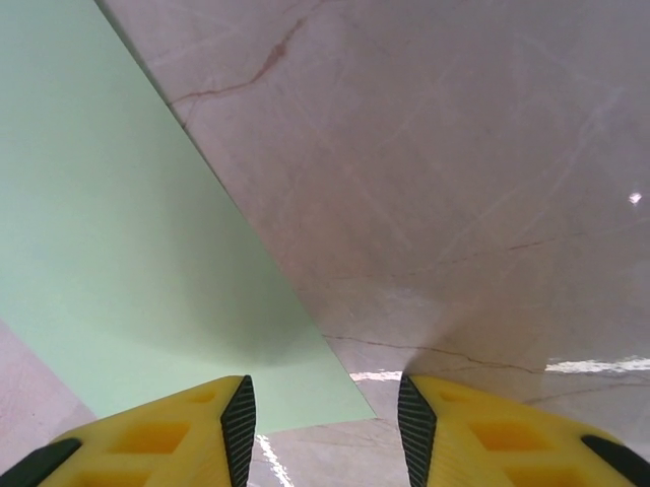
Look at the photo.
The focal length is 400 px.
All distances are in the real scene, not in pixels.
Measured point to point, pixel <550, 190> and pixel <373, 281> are 3.5 cm apart.
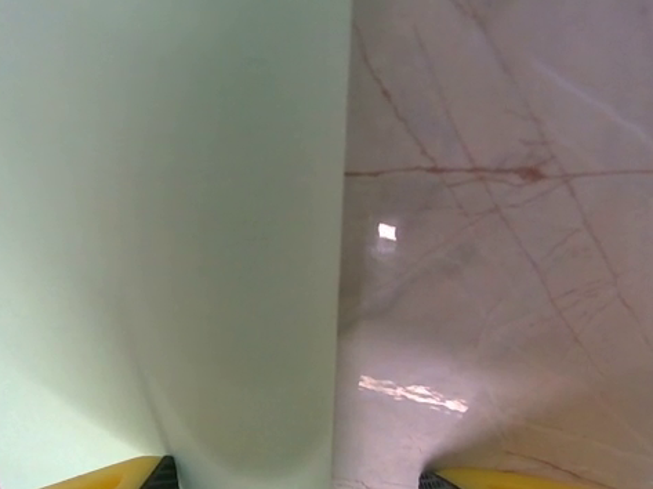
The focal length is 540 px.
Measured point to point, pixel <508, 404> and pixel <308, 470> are 3.7 cm apart.
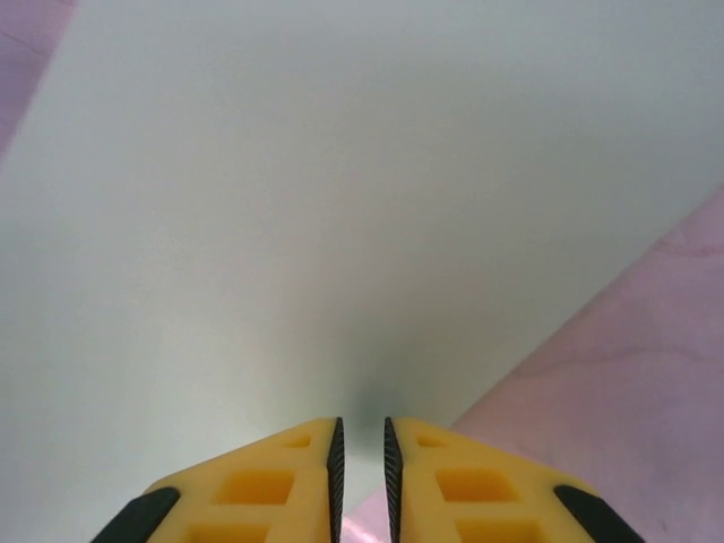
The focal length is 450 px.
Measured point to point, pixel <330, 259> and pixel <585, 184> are 5.5 cm apart.
